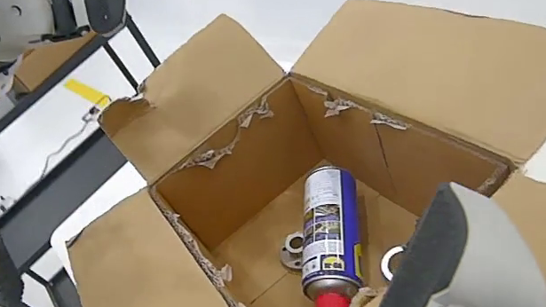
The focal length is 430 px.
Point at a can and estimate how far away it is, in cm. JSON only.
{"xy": [330, 241], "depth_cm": 46.9}
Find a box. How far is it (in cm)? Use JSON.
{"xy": [379, 73], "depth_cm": 45.7}
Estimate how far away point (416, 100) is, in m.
0.408
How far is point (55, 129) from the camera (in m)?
2.468
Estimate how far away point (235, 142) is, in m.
0.564
